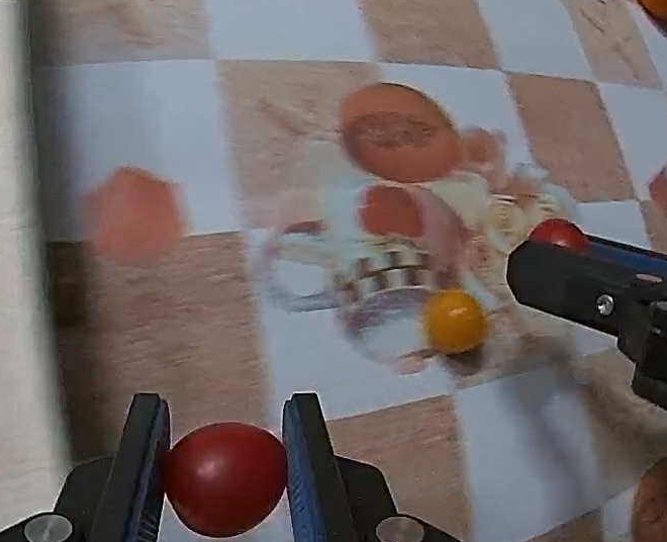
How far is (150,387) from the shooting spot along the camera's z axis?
0.175 metres

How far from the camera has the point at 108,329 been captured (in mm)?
174

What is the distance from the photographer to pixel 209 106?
204 millimetres

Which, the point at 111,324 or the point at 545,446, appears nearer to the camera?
the point at 111,324

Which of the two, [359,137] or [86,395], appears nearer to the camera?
[86,395]

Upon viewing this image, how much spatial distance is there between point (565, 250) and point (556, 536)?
0.403 ft

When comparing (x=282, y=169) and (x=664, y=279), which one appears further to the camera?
(x=282, y=169)

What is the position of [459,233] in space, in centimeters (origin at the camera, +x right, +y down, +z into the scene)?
(4.8, -1.4, 23.2)

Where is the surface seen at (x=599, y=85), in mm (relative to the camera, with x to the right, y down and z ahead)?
(141, -93, 293)

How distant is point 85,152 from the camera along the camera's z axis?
0.184 m

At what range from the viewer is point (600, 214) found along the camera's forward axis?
26.7cm

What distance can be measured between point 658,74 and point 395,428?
26.9cm

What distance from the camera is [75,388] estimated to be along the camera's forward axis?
16.6 centimetres

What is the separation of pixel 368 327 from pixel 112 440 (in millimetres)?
90

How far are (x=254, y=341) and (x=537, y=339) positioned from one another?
11.3 centimetres

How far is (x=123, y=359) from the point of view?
0.571 feet

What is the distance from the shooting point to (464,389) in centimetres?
21.7
